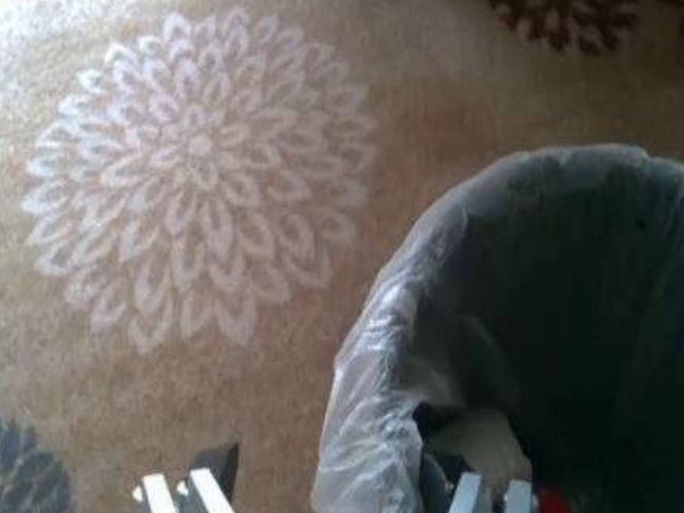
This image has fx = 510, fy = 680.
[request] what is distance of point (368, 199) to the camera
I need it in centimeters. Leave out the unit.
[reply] 69.7
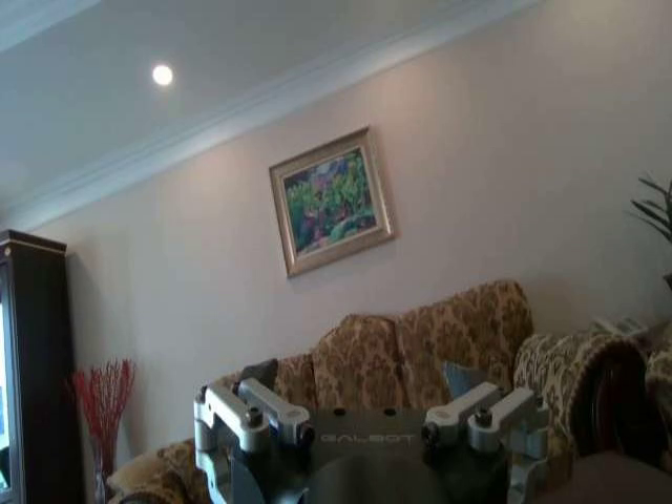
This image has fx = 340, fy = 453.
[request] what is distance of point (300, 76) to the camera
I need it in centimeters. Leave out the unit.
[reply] 256.2
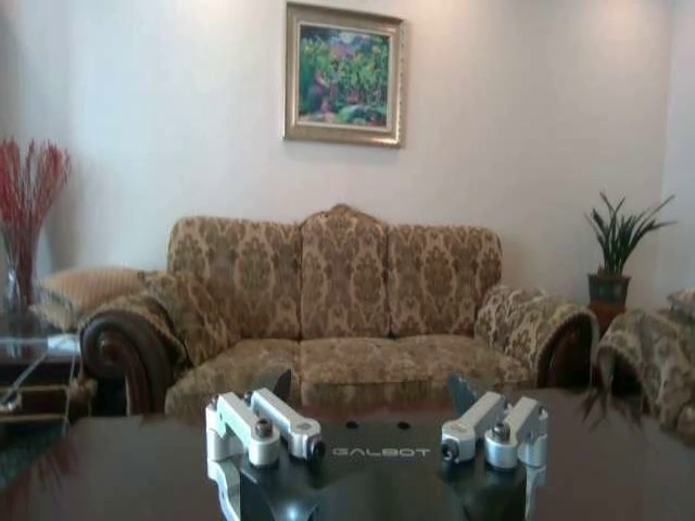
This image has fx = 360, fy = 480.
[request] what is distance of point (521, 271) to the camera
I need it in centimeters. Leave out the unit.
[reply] 258.4
